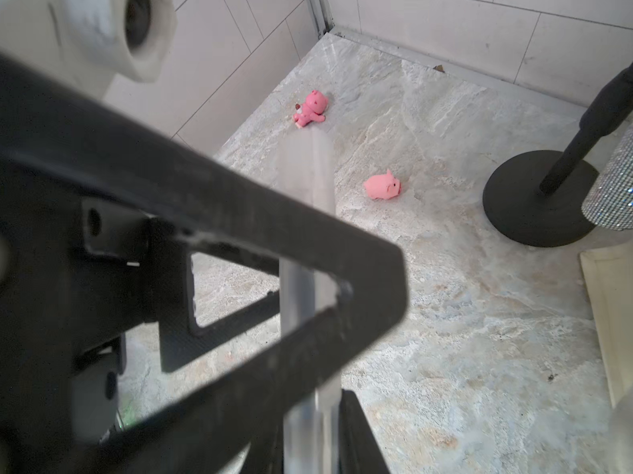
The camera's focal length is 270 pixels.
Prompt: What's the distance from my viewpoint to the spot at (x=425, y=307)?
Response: 0.320 meters.

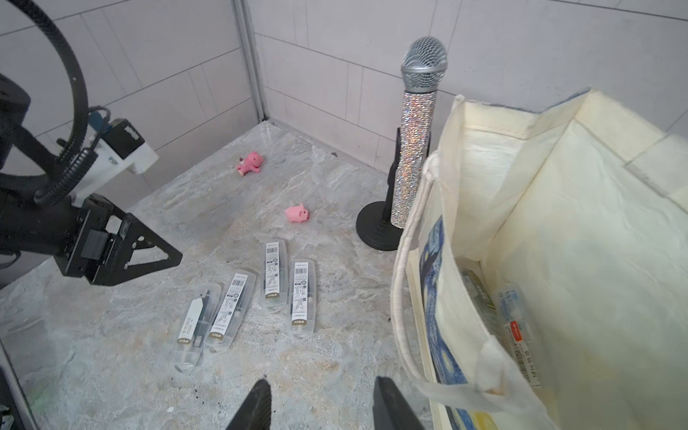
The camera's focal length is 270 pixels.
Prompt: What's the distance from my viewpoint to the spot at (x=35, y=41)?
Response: 0.429 meters.

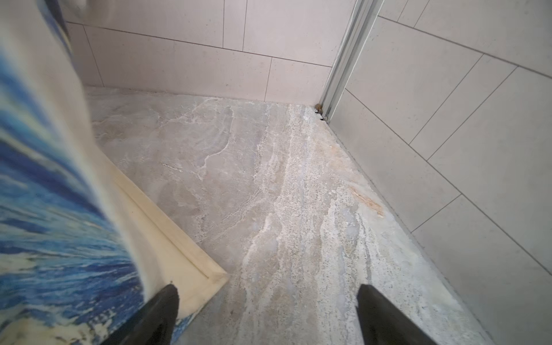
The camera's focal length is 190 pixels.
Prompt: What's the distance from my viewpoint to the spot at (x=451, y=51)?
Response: 0.252 meters.

